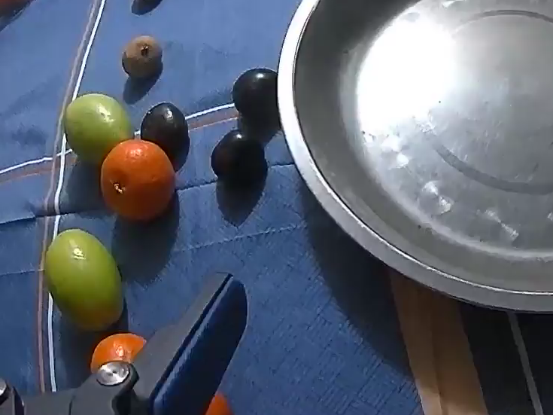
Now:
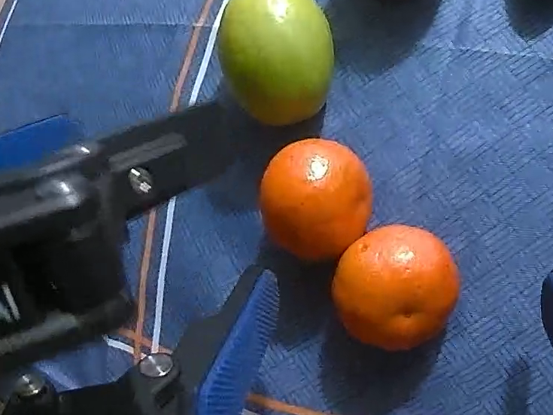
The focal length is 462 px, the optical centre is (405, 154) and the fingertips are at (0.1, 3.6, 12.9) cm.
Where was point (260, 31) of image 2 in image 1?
[66, 270]
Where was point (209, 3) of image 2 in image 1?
[43, 252]
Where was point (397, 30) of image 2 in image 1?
[158, 245]
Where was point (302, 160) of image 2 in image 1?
[111, 349]
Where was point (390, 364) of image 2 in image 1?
out of view
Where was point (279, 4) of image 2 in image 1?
[73, 249]
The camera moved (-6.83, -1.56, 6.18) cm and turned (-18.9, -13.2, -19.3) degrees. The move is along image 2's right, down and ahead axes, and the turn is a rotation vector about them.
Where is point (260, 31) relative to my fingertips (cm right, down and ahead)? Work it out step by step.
In image 1: (66, 270)
Lens distortion: too large to triangulate
Estimated depth ≈ 13.4 cm
Right of the camera ≈ -4.5 cm
Down from the camera ≈ -3.8 cm
From the fingertips = (right, down, depth) − fingertips = (-4.5, -3.8, 13.4) − (0.1, 3.6, 12.9) = (-4.6, -7.4, 0.5) cm
If I closed now, would that point be between the fingertips? no
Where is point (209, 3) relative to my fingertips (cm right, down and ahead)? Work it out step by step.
In image 1: (43, 252)
Lens distortion: too large to triangulate
Estimated depth ≈ 18.1 cm
Right of the camera ≈ -8.6 cm
Down from the camera ≈ -6.6 cm
From the fingertips = (right, down, depth) − fingertips = (-8.6, -6.6, 18.1) − (0.1, 3.6, 12.9) = (-8.7, -10.2, 5.2) cm
If I closed now, would that point be between the fingertips? no
